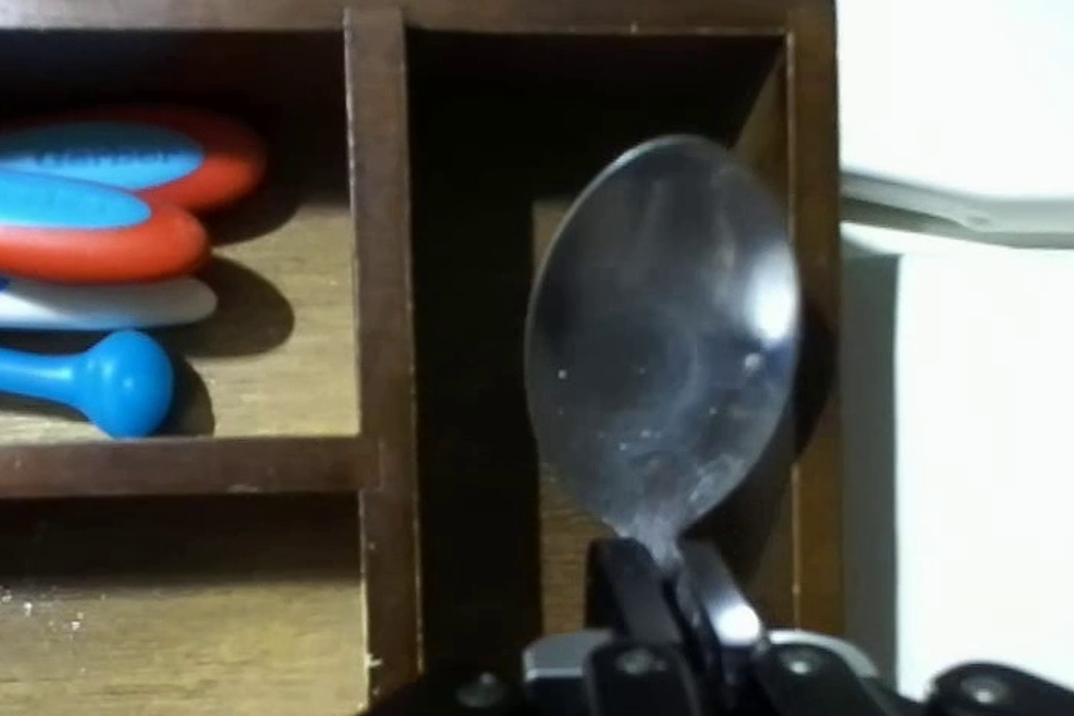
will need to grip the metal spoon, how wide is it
About 0.051 meters.
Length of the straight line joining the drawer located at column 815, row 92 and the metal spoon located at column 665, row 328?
Around 0.046 meters, point to point.
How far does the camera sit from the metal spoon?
It's 0.171 meters away.
